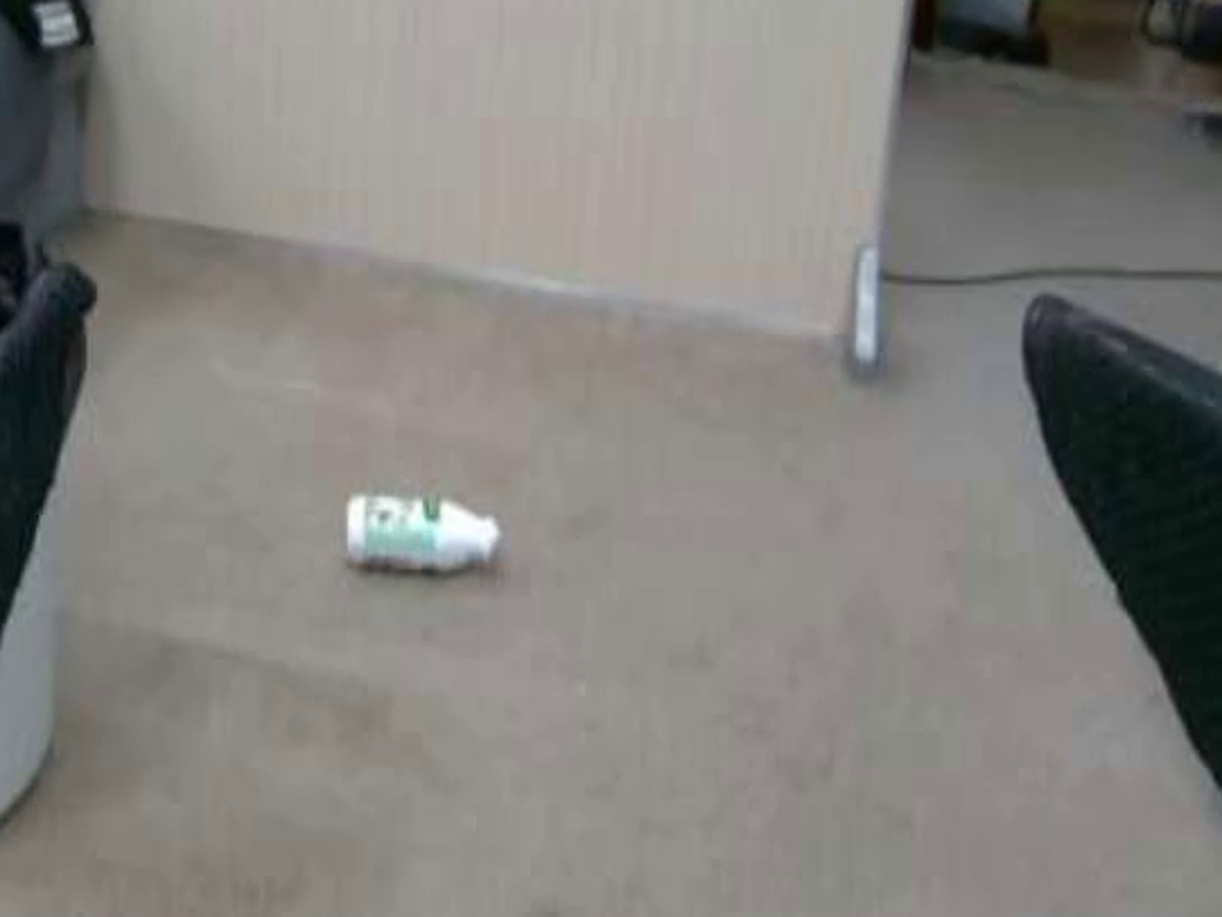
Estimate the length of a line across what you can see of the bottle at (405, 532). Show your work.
Physical size ≈ 13.8 cm
Edge pixels: (345, 530), (499, 537)
Size in pixels = √((499 − 345)² + (537 − 530)²) = 154 px
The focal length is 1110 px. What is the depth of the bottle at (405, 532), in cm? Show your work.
Distance from the camera = focal length × physical size / size in pixels = 1110 × 13.8 / 154 = 99.5 cm
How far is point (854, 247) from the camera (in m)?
1.562
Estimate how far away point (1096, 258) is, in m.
2.049
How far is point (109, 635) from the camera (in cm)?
89.4
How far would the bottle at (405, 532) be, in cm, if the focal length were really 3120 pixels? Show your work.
Distance from the camera = focal length × physical size / size in pixels = 3120 × 13.8 / 154 = 279.6 cm
